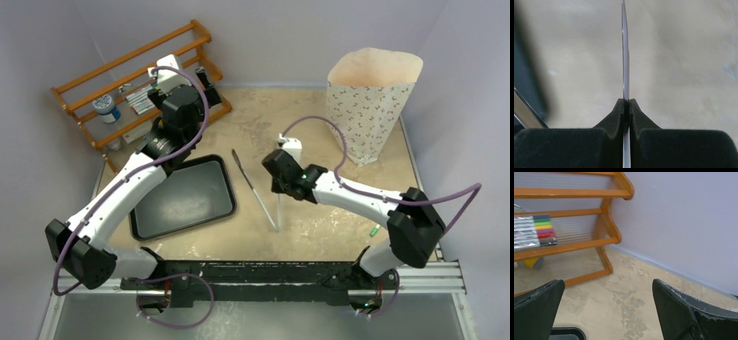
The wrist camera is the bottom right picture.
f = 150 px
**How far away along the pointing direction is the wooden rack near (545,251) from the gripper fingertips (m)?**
Roughly 0.171 m

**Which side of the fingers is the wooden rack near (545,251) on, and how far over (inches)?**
Left by 6.3 in

